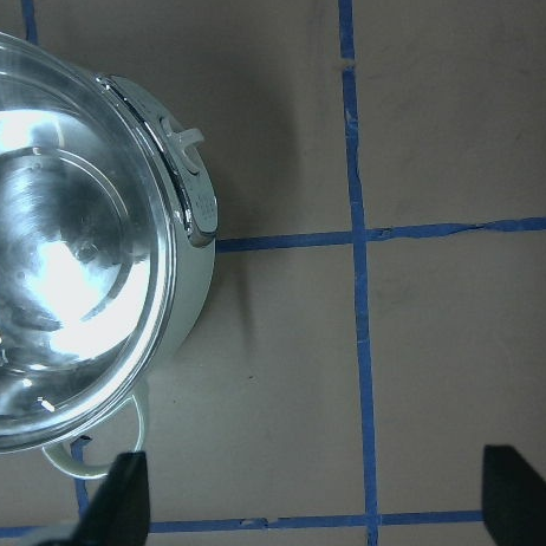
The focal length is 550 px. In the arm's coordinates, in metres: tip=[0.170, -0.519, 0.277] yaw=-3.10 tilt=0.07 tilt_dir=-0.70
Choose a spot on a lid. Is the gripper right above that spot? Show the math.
Lid: pixel (33, 227)
Where the gripper would land: (306, 313)
Gap right in the picture ~ -0.188 m
Gap up in the picture ~ 0.073 m
Picture right, in the arm's axes = (cos(yaw), sin(yaw)) = (cos(-3.10), sin(-3.10)) = (-0.999, -0.042)
Picture up, in the arm's axes = (-sin(yaw), cos(yaw)) = (0.042, -0.999)
Move = gap right * picture right + gap up * picture up = -0.188 * (-0.999, -0.042) + 0.073 * (0.042, -0.999) = (0.191, -0.065) m
Target = tip + move = (0.170, -0.519) + (0.191, -0.065) = (0.361, -0.584) m
Distance to move = sqrt(0.191**2 + (-0.065)**2) = 0.202 m
Lined up (within 0.02 m)? 0.202 >= 0.02, so no
